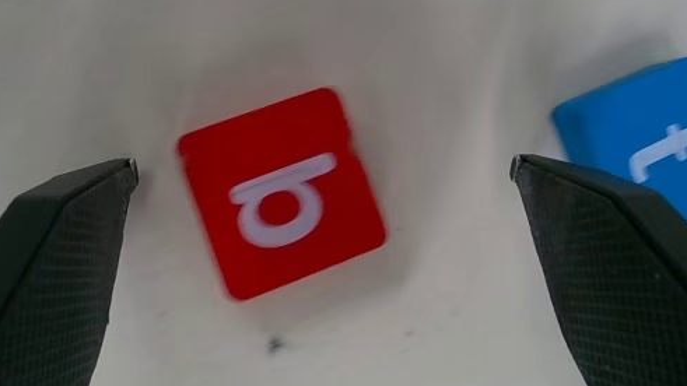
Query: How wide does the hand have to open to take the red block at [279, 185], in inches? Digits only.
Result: 1.2
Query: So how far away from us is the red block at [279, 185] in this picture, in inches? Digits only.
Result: 3.9
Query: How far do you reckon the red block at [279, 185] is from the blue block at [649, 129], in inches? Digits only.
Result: 3.0
